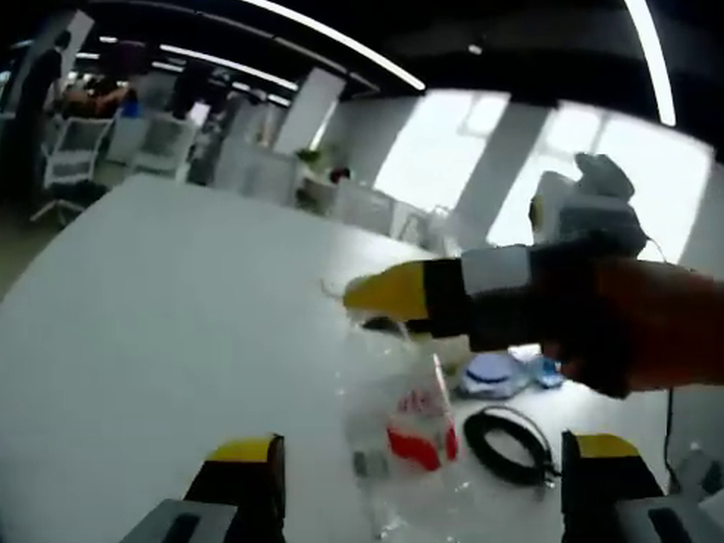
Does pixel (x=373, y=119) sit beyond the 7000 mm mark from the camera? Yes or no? no
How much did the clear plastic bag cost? I can't tell its cost from the photo.
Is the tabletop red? No, it's white.
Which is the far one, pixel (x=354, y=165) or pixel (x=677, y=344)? pixel (x=354, y=165)
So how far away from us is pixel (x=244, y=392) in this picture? 226 mm
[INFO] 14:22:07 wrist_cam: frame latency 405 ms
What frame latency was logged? 405 ms
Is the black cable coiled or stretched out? The black cable is coiled up on the table.
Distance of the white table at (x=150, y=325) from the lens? 244 mm
